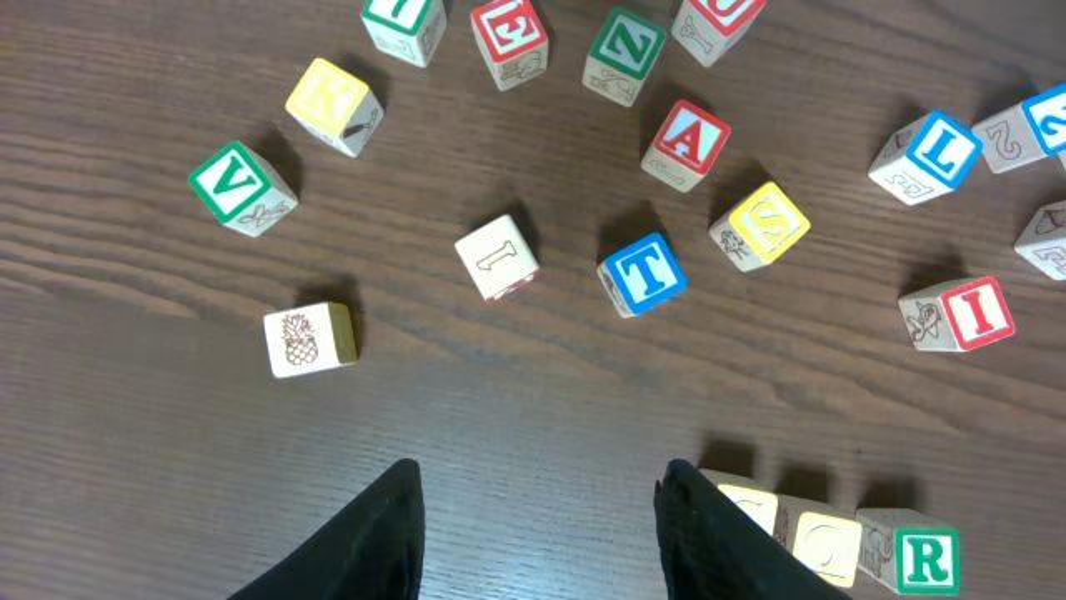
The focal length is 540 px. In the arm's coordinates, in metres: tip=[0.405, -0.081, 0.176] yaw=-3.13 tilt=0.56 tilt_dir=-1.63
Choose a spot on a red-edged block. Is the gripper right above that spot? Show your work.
Red-edged block: at (975, 305)
Going straight down, the gripper lands at: (517, 404)
Error right in the image ≈ 0.217 m
Error up in the image ≈ 0.051 m
Image right, in the arm's axes = (cos(yaw), sin(yaw)) = (cos(-3.13), sin(-3.13)) = (-1.000, -0.012)
Image up, in the arm's axes = (-sin(yaw), cos(yaw)) = (0.012, -1.000)
Move = error right × image right + error up × image up = 0.217 × (-1.000, -0.012) + 0.051 × (0.012, -1.000) = (-0.216, -0.054) m
Target = tip + move = (0.405, -0.081) + (-0.216, -0.054) = (0.189, -0.135) m
Distance to move = √((-0.216)² + (-0.054)²) = 0.223 m
Lined up (within 0.02 m)? 0.223 ≥ 0.02, so no
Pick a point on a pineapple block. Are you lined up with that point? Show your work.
Pineapple block: at (308, 330)
Going straight down, the gripper lands at: (517, 404)
Error right in the image ≈ -0.097 m
Error up in the image ≈ 0.035 m
Image right, in the arm's axes = (cos(yaw), sin(yaw)) = (cos(-3.13), sin(-3.13)) = (-1.000, -0.012)
Image up, in the arm's axes = (-sin(yaw), cos(yaw)) = (0.012, -1.000)
Move = error right × image right + error up × image up = -0.097 × (-1.000, -0.012) + 0.035 × (0.012, -1.000) = (0.097, -0.034) m
Target = tip + move = (0.405, -0.081) + (0.097, -0.034) = (0.502, -0.115) m
Distance to move = √(0.097² + (-0.034)²) = 0.103 m
Lined up (within 0.02 m)? 0.103 ≥ 0.02, so no
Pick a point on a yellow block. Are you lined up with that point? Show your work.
Yellow block: at (327, 97)
Going straight down, the gripper lands at: (517, 404)
Error right in the image ≈ -0.094 m
Error up in the image ≈ 0.146 m
Image right, in the arm's axes = (cos(yaw), sin(yaw)) = (cos(-3.13), sin(-3.13)) = (-1.000, -0.012)
Image up, in the arm's axes = (-sin(yaw), cos(yaw)) = (0.012, -1.000)
Move = error right × image right + error up × image up = -0.094 × (-1.000, -0.012) + 0.146 × (0.012, -1.000) = (0.096, -0.145) m
Target = tip + move = (0.405, -0.081) + (0.096, -0.145) = (0.501, -0.226) m
Distance to move = √(0.096² + (-0.145)²) = 0.174 m
Lined up (within 0.02 m)? 0.174 ≥ 0.02, so no
